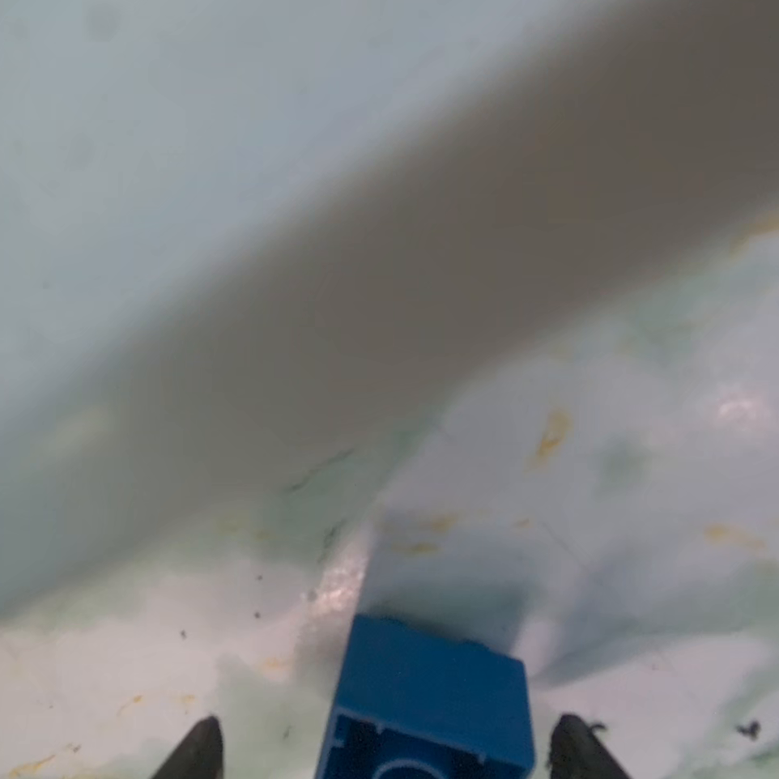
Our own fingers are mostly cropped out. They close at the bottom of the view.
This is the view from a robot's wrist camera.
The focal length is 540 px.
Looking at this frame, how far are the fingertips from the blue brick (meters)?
0.010 m.
